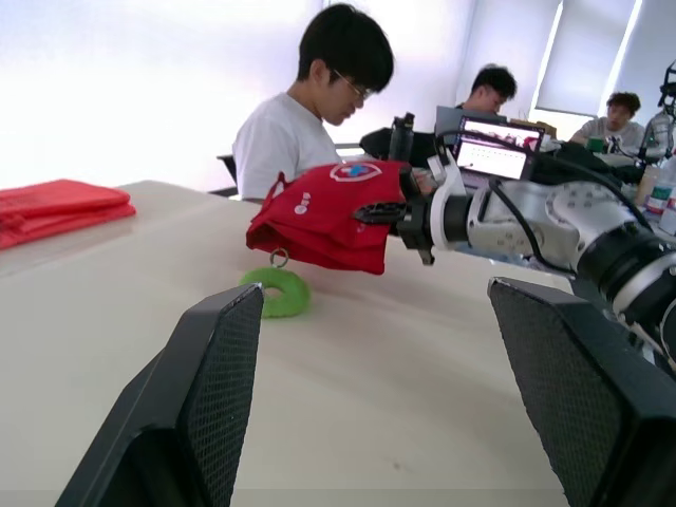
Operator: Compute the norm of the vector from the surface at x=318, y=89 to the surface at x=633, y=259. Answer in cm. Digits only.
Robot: 84
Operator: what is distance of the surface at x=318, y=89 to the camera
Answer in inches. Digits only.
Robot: 39
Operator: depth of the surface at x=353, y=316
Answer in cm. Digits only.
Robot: 43
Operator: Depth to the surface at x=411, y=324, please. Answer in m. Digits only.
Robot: 0.43
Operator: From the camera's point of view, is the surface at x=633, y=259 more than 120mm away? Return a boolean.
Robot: True
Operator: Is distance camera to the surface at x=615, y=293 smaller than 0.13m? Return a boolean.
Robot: False
